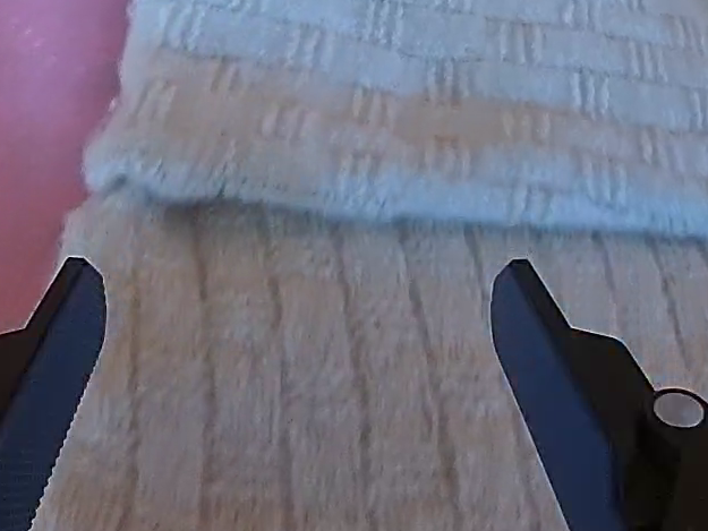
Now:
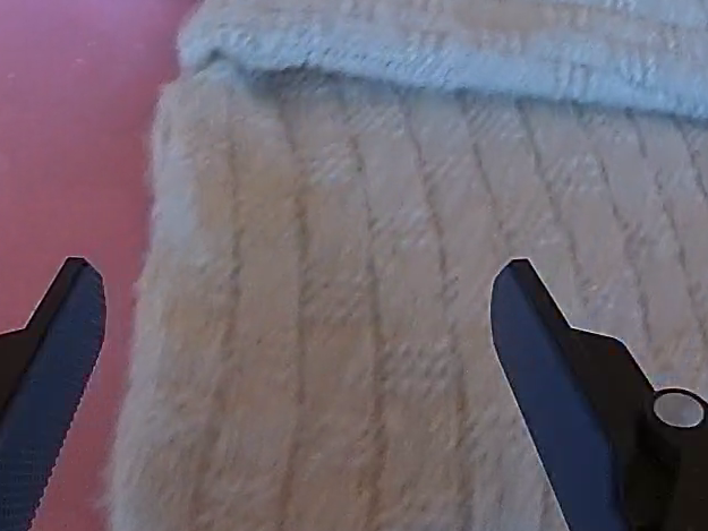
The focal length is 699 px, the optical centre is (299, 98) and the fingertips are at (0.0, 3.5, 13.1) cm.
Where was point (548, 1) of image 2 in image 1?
[508, 103]
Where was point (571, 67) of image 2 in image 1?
[529, 189]
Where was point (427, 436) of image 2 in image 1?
out of view
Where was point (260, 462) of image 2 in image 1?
out of view
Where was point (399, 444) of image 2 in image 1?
out of view
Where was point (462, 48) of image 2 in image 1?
[401, 172]
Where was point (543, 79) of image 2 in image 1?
[495, 205]
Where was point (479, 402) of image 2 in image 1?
out of view
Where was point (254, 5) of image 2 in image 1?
[164, 124]
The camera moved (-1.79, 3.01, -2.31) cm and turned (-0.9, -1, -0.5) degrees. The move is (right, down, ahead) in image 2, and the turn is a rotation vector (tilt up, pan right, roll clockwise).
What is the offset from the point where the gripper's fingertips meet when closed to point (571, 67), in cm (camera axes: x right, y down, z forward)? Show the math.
Same point in image 1: (529, 189)
Lens distortion: large, but it has little effect on this depth
Corrected for the turn = (529, 189) rotated by (0.9, 1, 0.5) degrees = (541, 180)
Shift in y = 180 - 67 = 113 px
Pixels from centre = 180 - 98 = 82 px
Depth = (focal length * move down - pixels from centre * move ahead) / shift = (699 * 3.01 - 82 * (-2.31)) / 113 = (2103.99 - (-189.42)) / 113 = 2293.41 / 113 = 20.3 cm
Right of the camera ~ 8.3 cm
Down from the camera ~ -1.0 cm
Offset = (right, down, depth) - fingertips = (8.3, -1.0, 20.3) - (0.0, 3.5, 13.1) = (8.3, -4.5, 7.2) cm
Between the fingers? no
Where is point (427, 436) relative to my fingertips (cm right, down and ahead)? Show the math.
Same point in image 1: out of view, so can't triangulate
Estimated depth ~ 12.8 cm
Right of the camera ~ 2.6 cm
Down from the camera ~ 6.9 cm
Offset = (right, down, depth) - fingertips = (2.6, 6.9, 12.8) - (0.0, 3.5, 13.1) = (2.6, 3.4, -0.3) cm
Between the fingers? no
